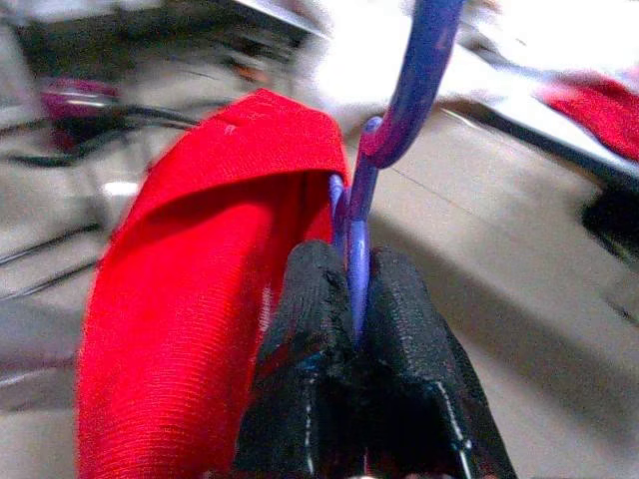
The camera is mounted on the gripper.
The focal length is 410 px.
**Question:** Tell me the distance between the hook at (413, 80) and pixel (403, 147).
**Answer:** 1 centimeter

**Question:** Tell me the distance between pixel (341, 74) and pixel (351, 34).
**Answer:** 6 centimeters

**Question:** Tell me the distance between pixel (547, 75) and pixel (219, 242).
**Answer:** 49 centimeters

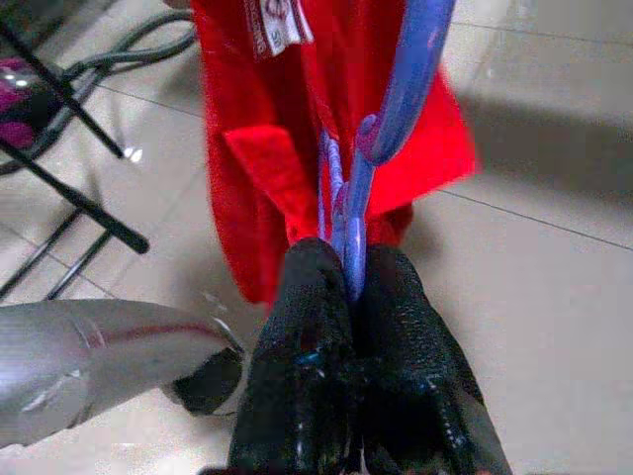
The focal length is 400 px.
**Question:** Tell me the distance between pixel (586, 102) and pixel (487, 59).
**Answer:** 26 centimeters

**Question:** Tell me the distance between pixel (122, 246) and pixel (555, 338).
**Answer:** 99 centimeters

**Question:** Tell me the distance between pixel (554, 326) and pixel (406, 269).
**Answer:** 77 centimeters

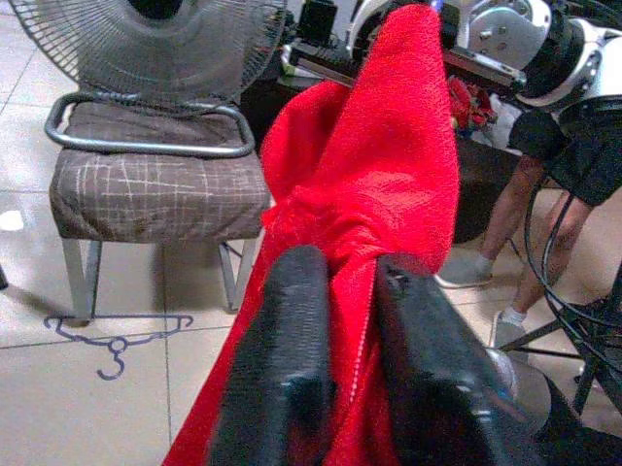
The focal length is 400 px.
**Question:** Tell me the distance between the fan at (146, 49) and the chair at (155, 184).
**Answer:** 26 centimeters

**Question:** Tell me the distance between pixel (203, 112) and pixel (291, 281).
**Answer:** 101 centimeters

**Question:** Tell me the distance between pixel (125, 309) and pixel (359, 407).
**Answer:** 109 centimeters

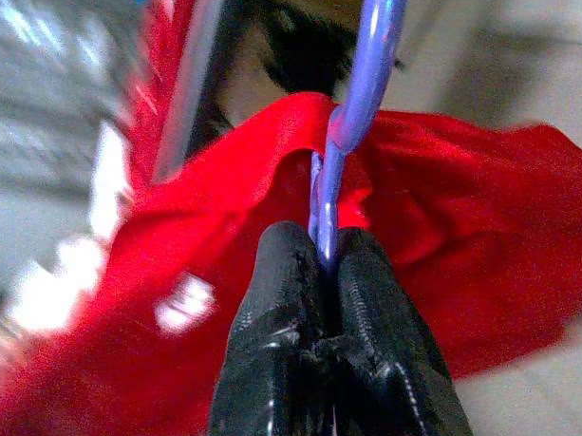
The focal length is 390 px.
**Question:** Tell me the distance between pixel (470, 70) and pixel (355, 126).
**Answer:** 103 centimeters

**Question:** Tell me the distance between pixel (154, 71) and pixel (352, 325).
**Answer:** 31 centimeters

**Question:** Tell me the distance between pixel (165, 87) and pixel (517, 91).
**Answer:** 84 centimeters

